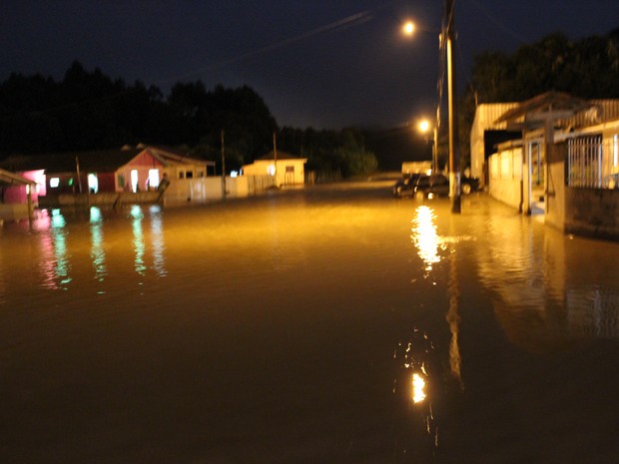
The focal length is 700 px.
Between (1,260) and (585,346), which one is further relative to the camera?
(1,260)

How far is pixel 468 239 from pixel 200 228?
1023cm

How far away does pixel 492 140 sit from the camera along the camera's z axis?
45719 mm

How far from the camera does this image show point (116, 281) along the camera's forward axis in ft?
42.4

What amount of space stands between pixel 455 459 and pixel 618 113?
3566cm

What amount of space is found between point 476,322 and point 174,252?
9.95 m

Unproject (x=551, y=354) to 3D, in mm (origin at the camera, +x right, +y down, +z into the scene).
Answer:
(2496, 1266, 7258)

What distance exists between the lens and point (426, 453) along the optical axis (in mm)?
4922

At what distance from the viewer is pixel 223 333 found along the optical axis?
8.68m

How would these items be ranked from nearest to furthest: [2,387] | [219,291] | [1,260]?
[2,387] < [219,291] < [1,260]

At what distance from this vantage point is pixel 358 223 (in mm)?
24297

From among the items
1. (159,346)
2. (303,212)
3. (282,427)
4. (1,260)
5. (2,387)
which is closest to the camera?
(282,427)

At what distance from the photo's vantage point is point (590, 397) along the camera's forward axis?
5934mm

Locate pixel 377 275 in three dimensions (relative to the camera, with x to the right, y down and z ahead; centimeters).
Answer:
(124, 79, 1273)

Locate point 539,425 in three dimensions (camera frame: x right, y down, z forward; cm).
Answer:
(175, 147, 536)

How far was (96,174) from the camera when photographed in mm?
54562

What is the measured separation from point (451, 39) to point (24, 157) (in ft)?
157

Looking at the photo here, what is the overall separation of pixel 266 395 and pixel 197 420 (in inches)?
30.5

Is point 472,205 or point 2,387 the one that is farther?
point 472,205

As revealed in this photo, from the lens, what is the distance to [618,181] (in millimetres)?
17656

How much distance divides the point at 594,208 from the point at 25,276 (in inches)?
506

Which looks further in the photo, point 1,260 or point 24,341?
point 1,260

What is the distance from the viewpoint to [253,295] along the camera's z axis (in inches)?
440
